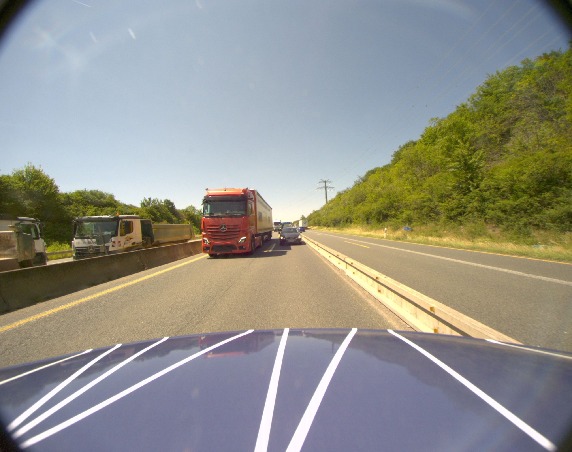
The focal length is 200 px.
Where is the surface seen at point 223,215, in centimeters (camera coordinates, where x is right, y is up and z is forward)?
(-326, 62, 1026)

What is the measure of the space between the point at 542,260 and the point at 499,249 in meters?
2.21

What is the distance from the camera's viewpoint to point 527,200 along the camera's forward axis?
10641mm

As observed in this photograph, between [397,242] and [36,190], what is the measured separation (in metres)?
42.5

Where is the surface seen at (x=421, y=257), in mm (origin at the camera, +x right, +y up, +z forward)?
(6132, -1335, 9175)

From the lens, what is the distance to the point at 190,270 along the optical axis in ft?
27.3

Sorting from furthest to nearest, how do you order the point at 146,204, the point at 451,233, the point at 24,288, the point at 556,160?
the point at 146,204
the point at 451,233
the point at 556,160
the point at 24,288

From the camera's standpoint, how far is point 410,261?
27.3ft

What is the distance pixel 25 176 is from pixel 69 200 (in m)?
9.10

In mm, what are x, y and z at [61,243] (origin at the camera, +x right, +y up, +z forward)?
(-29387, -1917, 26122)

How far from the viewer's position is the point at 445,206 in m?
15.6

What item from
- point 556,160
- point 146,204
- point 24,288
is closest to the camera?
point 24,288

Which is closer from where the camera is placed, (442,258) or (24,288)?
(24,288)

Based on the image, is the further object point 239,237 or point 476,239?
point 476,239

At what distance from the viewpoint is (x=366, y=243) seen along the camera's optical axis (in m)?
16.1

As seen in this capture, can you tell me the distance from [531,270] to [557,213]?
6.13 m

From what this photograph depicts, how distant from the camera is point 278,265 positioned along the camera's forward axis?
8.60 meters

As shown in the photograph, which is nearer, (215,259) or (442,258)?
(442,258)

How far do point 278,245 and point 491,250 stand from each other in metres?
12.9

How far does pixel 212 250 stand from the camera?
398 inches

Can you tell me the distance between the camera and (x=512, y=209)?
11.2 meters

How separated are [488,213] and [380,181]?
26905mm

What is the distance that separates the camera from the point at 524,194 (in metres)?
11.0
